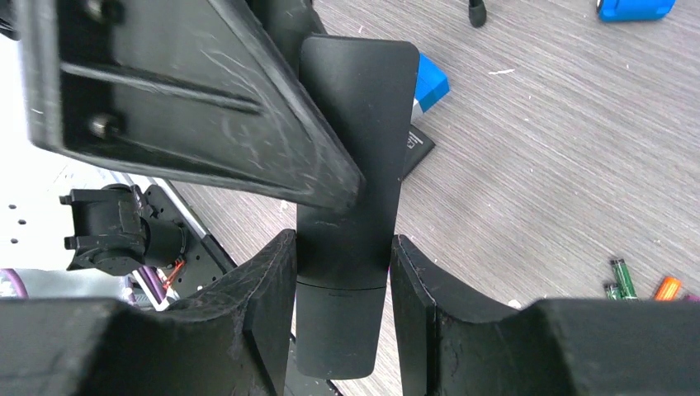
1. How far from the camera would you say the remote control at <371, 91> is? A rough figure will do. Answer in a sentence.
The camera is 113 mm from the remote control at <371, 91>.
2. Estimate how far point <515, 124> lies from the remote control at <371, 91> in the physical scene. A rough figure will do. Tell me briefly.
Roughly 305 mm in a straight line.
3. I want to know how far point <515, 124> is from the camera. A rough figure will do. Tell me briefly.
Somewhere near 367 mm.
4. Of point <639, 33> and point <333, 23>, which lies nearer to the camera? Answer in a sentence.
The closer one is point <639, 33>.
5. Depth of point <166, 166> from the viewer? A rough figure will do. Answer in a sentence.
I'd say 99 mm.
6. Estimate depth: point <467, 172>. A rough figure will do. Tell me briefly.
Roughly 375 mm.
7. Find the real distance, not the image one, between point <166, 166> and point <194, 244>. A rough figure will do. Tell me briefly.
Just about 411 mm.
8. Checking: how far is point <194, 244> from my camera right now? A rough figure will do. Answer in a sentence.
It's 472 mm away.
